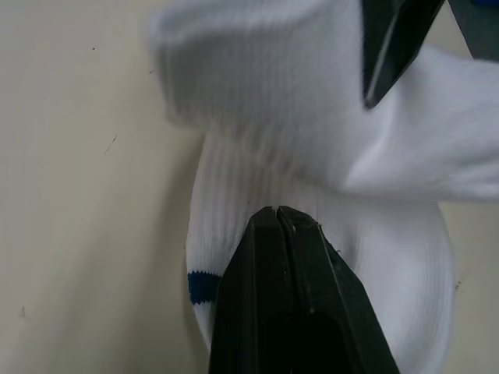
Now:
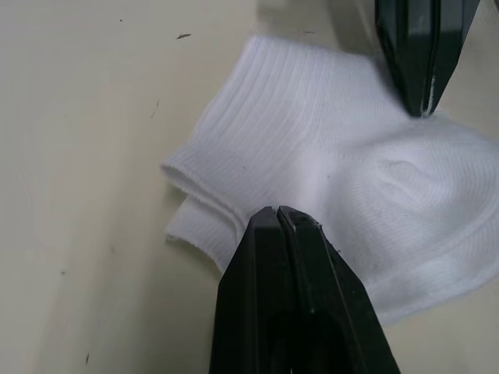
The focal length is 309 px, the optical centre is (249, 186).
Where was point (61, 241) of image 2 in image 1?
out of view
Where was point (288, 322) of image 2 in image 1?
on the gripper
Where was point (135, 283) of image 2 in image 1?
out of view
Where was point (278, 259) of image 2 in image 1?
on the gripper
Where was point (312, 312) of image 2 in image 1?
on the gripper
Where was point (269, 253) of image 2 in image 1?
on the gripper
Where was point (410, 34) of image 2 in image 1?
moved
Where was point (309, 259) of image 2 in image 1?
on the gripper
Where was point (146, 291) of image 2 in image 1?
out of view
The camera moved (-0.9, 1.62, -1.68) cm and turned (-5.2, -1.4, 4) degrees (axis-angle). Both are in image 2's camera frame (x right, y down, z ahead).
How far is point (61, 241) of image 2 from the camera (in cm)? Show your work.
Same point in image 1: out of view, so can't triangulate
Estimated depth ≈ 11.3 cm
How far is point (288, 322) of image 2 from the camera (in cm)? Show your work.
Same point in image 1: it moves with the camera, so can't triangulate
Estimated depth ≈ 5.5 cm
